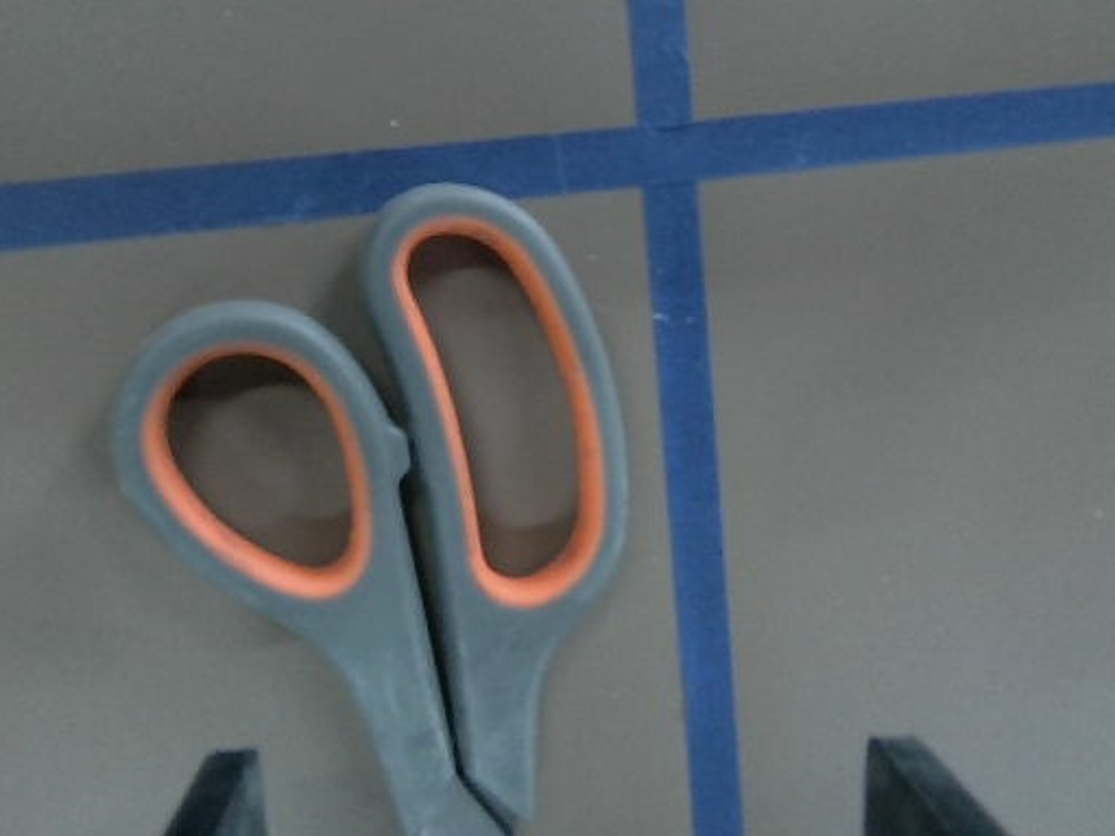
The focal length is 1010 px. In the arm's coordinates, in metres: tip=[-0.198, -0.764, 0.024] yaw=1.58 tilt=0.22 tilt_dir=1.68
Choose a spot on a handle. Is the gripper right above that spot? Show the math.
Handle: at (505, 620)
Going straight down, the gripper lands at: (535, 738)
Offset right in the image ≈ -0.006 m
Offset up in the image ≈ 0.023 m
Image right, in the arm's axes = (cos(yaw), sin(yaw)) = (cos(1.58), sin(1.58)) = (-0.009, 1.000)
Image up, in the arm's axes = (-sin(yaw), cos(yaw)) = (-1.000, -0.009)
Move = offset right × image right + offset up × image up = -0.006 × (-0.009, 1.000) + 0.023 × (-1.000, -0.009) = (-0.023, -0.006) m
Goal = tip + move = (-0.198, -0.764) + (-0.023, -0.006) = (-0.221, -0.770) m
Distance to move = √((-0.023)² + (-0.006)²) = 0.024 m
Lined up (within 0.02 m)? 0.024 ≥ 0.02, so no
